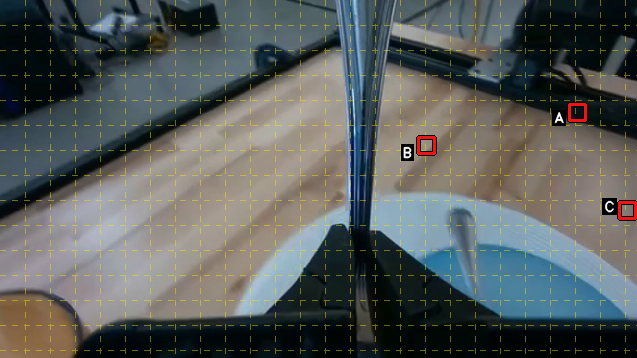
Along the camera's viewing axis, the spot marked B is 469 millimeters out.
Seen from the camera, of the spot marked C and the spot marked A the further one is the spot marked A.
